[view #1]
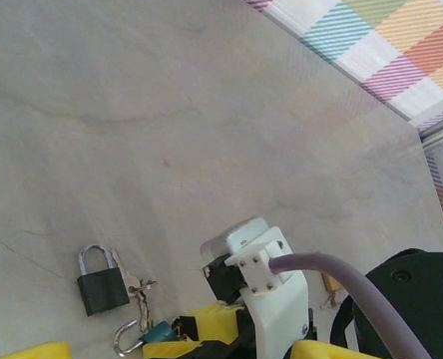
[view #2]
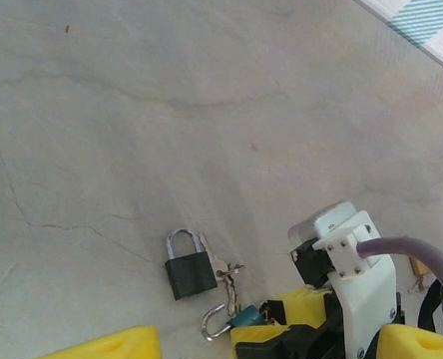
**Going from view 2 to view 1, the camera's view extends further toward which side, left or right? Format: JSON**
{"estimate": "right"}

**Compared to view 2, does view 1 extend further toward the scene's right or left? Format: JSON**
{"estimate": "right"}

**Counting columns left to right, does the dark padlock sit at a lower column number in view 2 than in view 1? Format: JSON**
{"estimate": "no"}

